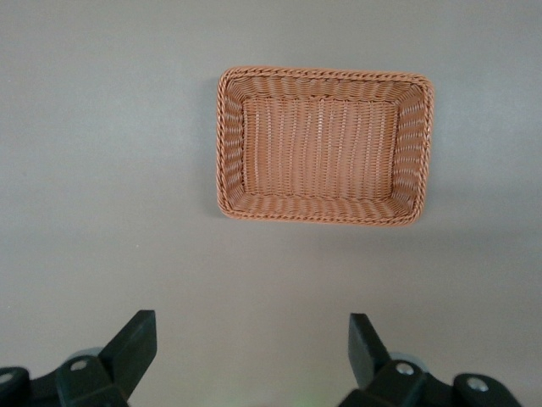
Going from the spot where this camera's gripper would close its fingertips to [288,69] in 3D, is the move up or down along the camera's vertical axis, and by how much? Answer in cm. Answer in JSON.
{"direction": "up", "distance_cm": 27.9}

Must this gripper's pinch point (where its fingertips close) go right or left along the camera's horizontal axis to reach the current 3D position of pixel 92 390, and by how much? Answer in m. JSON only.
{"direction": "left", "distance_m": 0.042}

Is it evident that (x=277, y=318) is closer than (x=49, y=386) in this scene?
No

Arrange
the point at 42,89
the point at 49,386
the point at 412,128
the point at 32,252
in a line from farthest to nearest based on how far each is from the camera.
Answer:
the point at 32,252, the point at 42,89, the point at 412,128, the point at 49,386

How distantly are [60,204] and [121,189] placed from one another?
0.124 metres

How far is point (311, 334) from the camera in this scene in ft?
2.139

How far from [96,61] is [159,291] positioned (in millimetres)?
437

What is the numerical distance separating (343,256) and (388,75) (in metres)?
0.323

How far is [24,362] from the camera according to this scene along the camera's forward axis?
0.673 metres

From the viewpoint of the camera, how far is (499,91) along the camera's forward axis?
0.571m

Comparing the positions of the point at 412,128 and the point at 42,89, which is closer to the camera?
the point at 412,128

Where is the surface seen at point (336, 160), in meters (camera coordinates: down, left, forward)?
(-0.084, -0.114, 0.593)

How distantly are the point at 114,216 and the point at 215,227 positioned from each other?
0.633 ft

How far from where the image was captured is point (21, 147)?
1.974ft

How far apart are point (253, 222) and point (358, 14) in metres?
0.405

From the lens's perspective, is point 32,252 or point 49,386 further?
point 32,252

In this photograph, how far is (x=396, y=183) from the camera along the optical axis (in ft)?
1.923

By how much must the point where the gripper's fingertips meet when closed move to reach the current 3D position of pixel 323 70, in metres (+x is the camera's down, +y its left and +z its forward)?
(-0.275, -0.087, 0.346)

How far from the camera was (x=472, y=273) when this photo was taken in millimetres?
626

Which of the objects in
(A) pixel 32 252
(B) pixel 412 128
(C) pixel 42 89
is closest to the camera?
(B) pixel 412 128

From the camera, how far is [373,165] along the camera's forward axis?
59.3 centimetres

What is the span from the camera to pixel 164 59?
57.3 cm

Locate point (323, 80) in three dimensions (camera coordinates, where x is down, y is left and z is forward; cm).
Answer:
(-20.2, -7.9, 52.0)

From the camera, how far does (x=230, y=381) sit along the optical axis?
0.672 metres

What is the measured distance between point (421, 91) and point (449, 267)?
33.3 centimetres

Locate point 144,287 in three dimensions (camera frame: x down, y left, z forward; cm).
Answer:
(15.8, 25.4, 64.2)

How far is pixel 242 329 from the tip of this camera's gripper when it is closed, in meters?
0.524
